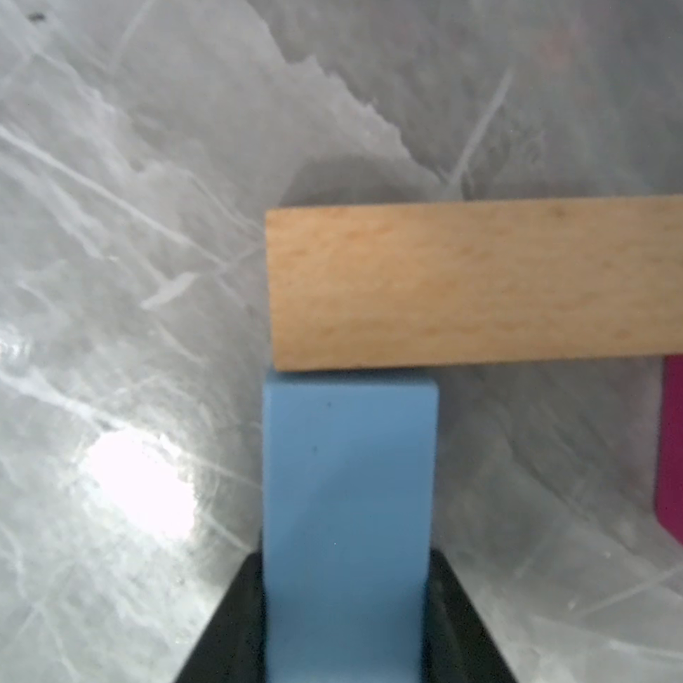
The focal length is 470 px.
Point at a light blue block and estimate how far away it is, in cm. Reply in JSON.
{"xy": [352, 425], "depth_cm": 7.6}
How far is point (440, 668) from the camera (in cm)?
7.4
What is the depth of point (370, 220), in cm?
7.3
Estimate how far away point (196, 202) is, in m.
0.084
